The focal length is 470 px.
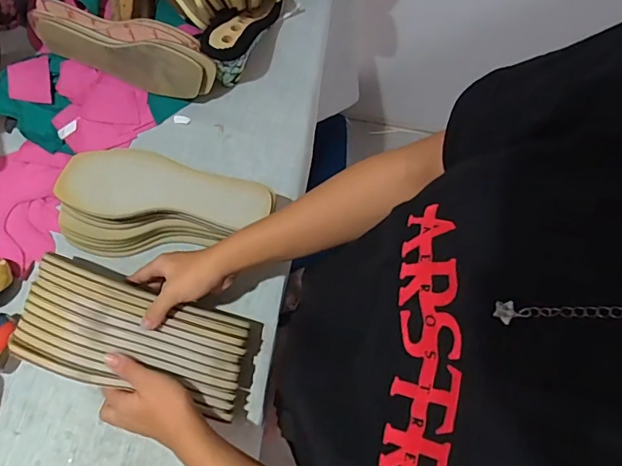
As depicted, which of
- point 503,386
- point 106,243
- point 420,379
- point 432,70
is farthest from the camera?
point 432,70

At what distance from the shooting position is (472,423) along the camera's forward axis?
0.214m

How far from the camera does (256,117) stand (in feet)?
2.094

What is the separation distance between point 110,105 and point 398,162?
0.418 metres

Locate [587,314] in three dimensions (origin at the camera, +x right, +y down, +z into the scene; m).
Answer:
(0.097, 0.027, 0.191)

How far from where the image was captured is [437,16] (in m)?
1.050

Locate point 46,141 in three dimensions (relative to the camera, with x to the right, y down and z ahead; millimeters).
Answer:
(-359, -124, 574)

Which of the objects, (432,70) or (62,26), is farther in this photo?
(432,70)

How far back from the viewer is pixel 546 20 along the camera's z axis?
1.047 m

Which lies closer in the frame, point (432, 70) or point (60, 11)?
point (60, 11)

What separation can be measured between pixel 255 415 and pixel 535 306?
1.338 ft

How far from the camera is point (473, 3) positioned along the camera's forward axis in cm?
100.5

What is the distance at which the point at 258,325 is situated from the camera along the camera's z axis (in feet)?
1.846

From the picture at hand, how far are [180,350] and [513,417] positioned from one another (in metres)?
0.355

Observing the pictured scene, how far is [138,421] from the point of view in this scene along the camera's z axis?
449 mm

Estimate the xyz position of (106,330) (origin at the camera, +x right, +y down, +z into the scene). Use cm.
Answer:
(-21.0, 9.8, 46.3)

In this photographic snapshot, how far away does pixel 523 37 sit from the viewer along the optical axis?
3.633 ft

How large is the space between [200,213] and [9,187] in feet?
0.928

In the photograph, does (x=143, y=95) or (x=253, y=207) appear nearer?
(x=253, y=207)

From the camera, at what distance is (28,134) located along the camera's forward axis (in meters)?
0.572

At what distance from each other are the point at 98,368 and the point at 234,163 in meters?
0.303

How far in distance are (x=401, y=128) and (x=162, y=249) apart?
108.7 cm

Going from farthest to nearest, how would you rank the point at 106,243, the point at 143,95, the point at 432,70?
the point at 432,70
the point at 143,95
the point at 106,243
